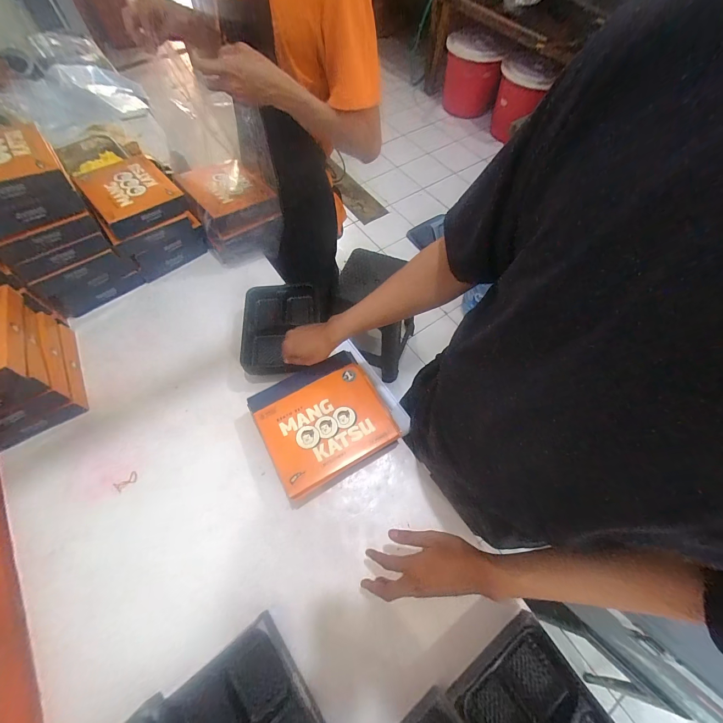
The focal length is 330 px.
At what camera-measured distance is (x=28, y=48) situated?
1223 millimetres

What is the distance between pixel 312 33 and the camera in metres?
0.721

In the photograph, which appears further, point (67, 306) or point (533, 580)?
point (67, 306)

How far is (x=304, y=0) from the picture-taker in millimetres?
627

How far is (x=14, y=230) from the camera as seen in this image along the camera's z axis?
0.621 meters

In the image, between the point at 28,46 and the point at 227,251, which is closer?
the point at 227,251

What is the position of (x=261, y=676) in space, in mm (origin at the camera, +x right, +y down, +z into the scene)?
(-148, 469, 484)

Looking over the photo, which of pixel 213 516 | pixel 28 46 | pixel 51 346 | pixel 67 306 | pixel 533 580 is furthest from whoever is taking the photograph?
pixel 28 46

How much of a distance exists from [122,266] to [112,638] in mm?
737

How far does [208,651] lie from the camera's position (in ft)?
1.624

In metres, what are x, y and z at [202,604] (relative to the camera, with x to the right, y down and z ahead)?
(-0.251, 0.384, 0.514)

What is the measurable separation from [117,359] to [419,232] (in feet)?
5.805

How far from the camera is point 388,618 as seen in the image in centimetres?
53.0

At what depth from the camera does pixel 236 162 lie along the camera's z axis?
0.847 m

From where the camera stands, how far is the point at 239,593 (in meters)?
0.524

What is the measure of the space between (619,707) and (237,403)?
5.377 ft

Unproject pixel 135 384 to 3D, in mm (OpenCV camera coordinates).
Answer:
(-493, 51, 709)

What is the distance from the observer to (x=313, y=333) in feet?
1.949

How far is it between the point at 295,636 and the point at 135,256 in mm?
865

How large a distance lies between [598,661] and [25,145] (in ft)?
6.767

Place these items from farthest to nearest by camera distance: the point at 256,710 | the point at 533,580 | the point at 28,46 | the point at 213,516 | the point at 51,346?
the point at 28,46 > the point at 51,346 > the point at 213,516 > the point at 256,710 > the point at 533,580

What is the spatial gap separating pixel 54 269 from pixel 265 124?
54.4 centimetres
